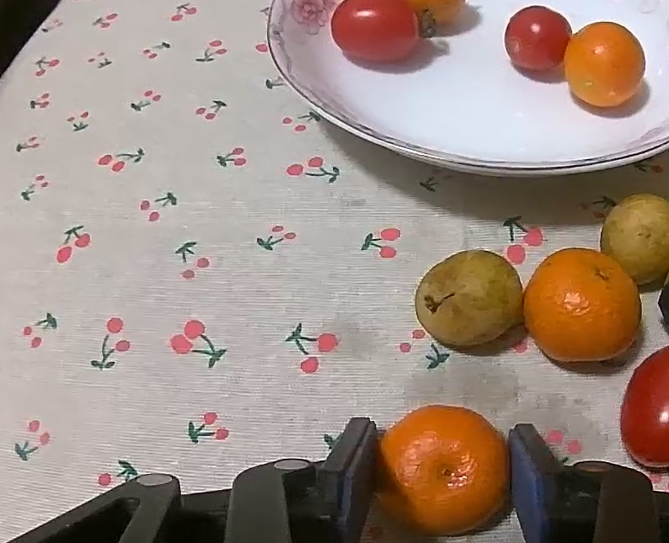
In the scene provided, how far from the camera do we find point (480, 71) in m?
0.25

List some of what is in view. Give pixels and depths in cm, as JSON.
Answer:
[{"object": "small mandarin", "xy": [444, 471], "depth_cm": 13.6}]

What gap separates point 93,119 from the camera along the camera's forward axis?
0.26 m

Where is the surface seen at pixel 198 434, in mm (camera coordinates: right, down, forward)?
(-41, 47, 178)

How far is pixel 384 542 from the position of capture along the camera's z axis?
156 mm

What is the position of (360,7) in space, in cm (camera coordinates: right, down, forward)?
(0.7, -10.6, 23.8)

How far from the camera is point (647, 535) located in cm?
7.3

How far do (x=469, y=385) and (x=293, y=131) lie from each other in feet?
0.40

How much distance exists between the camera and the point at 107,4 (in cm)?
32.7

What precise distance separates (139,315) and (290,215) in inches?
2.46

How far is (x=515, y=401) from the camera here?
17.4 cm

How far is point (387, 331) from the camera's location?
0.629 feet

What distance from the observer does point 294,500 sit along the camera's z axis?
10.7 centimetres

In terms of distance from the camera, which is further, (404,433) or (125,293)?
(125,293)

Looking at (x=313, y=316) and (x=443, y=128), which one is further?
(x=443, y=128)

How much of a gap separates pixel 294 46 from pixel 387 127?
5.1 cm

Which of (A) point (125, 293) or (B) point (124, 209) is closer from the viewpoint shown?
(A) point (125, 293)

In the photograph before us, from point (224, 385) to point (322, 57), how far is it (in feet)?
0.45
